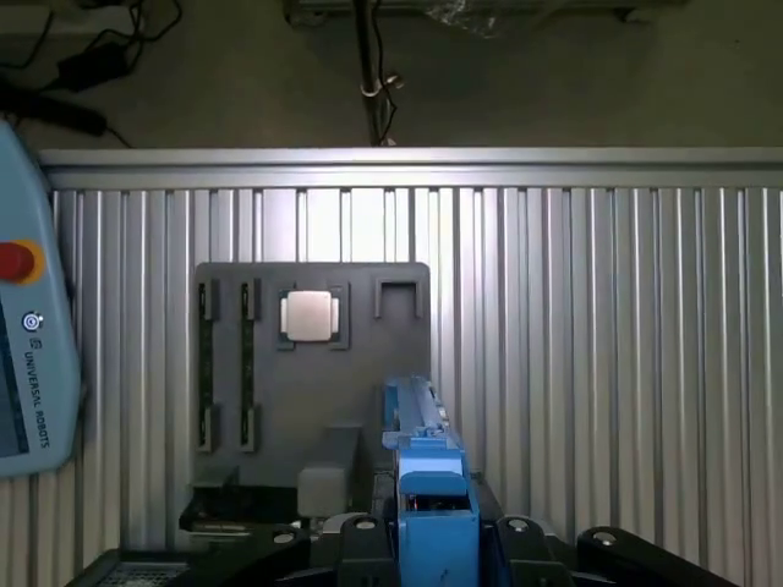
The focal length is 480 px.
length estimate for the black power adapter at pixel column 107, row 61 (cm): 19
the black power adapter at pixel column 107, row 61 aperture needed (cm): 9
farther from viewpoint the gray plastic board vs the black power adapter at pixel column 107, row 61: black power adapter
